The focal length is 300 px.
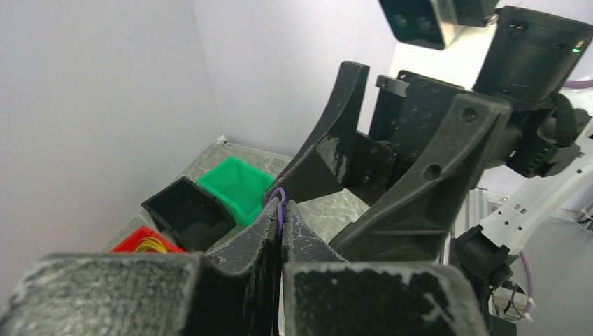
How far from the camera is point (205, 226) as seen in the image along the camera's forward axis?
0.721m

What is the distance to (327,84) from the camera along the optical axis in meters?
0.758

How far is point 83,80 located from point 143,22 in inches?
7.47

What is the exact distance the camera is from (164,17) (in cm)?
70.2

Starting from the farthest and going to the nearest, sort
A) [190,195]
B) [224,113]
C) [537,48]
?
[224,113], [190,195], [537,48]

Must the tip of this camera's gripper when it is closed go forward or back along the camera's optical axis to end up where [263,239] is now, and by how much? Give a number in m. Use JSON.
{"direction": "back", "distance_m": 0.056}

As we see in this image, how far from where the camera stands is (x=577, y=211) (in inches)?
27.33

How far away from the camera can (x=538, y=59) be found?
145 millimetres

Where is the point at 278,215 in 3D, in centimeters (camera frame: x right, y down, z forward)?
(-0.7, 1.8, 11.9)

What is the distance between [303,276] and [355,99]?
190mm

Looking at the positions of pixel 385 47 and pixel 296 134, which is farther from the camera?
pixel 296 134

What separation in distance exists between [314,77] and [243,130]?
1.061ft

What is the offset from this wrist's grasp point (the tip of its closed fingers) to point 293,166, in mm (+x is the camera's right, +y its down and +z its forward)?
(4, -20, 58)

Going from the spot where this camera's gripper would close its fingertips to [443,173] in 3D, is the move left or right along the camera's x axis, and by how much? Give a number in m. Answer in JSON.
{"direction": "right", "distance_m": 0.080}

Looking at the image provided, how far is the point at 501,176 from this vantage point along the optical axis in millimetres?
733

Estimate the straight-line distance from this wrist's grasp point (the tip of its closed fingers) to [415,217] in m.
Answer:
0.078

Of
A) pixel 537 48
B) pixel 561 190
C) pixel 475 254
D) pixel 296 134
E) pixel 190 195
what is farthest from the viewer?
pixel 296 134

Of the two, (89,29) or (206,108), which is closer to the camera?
(89,29)

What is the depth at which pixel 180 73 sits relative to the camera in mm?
789

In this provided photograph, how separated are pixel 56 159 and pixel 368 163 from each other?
0.603 m

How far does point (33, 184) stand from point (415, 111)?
0.646m

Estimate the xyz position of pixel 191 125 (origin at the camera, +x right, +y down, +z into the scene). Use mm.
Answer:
(-302, -129, 877)

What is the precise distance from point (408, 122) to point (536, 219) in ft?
1.291

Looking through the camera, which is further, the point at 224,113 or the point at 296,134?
the point at 224,113

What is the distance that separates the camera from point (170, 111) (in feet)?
2.593

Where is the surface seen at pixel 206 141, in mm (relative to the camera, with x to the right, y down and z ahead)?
(-281, -91, 953)

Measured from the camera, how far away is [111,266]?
0.111ft
